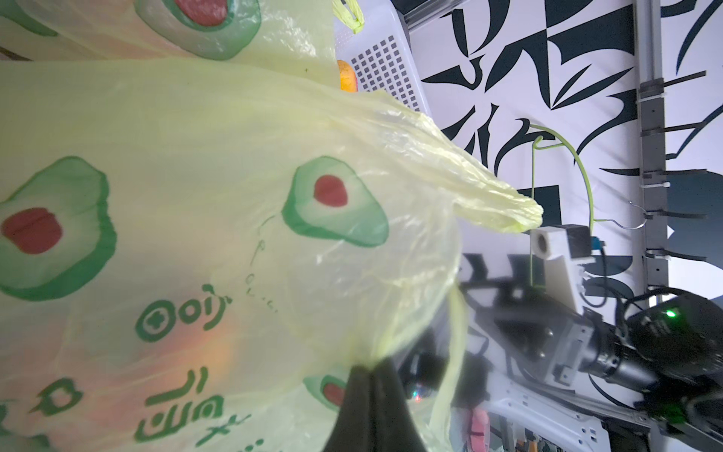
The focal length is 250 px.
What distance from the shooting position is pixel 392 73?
0.424 m

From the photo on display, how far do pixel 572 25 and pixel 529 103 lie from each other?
0.150m

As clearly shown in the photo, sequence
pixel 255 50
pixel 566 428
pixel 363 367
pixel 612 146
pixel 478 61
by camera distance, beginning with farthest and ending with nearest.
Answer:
pixel 478 61 → pixel 612 146 → pixel 566 428 → pixel 255 50 → pixel 363 367

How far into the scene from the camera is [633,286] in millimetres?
563

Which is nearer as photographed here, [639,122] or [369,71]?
[369,71]

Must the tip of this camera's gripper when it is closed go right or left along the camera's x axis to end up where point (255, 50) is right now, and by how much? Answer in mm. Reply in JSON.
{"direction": "left", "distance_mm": 56}

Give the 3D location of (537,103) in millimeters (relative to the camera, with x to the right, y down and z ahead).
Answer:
(393, -250, 591)

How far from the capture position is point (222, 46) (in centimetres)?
11.6

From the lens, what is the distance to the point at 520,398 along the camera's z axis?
37.2 centimetres

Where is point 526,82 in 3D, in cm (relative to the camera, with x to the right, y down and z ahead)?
(37.0, -29.7, 59.4)

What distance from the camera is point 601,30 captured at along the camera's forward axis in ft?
1.659

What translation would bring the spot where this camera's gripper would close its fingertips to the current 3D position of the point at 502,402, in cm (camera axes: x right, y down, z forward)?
(19.6, 20.5, 27.7)

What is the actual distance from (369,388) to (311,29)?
15.8 cm

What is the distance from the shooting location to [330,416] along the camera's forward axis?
0.087m

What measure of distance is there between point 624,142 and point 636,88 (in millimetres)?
95

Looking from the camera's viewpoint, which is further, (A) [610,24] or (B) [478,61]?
(B) [478,61]

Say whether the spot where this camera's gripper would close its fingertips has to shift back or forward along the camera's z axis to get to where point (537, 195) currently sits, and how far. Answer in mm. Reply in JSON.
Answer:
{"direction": "forward", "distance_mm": 534}

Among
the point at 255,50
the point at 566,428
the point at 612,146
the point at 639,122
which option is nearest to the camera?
the point at 255,50

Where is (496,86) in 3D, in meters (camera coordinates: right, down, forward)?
(0.319, -0.306, 0.630)

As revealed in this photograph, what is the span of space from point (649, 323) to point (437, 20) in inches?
28.75

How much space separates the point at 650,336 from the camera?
0.235 metres

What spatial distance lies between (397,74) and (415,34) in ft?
1.281

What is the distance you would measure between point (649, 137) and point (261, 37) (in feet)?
2.273

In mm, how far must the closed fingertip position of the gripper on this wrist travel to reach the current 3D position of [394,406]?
31

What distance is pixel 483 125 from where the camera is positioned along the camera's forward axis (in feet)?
2.182

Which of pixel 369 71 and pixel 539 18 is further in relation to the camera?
pixel 539 18

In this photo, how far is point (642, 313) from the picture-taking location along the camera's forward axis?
0.243m
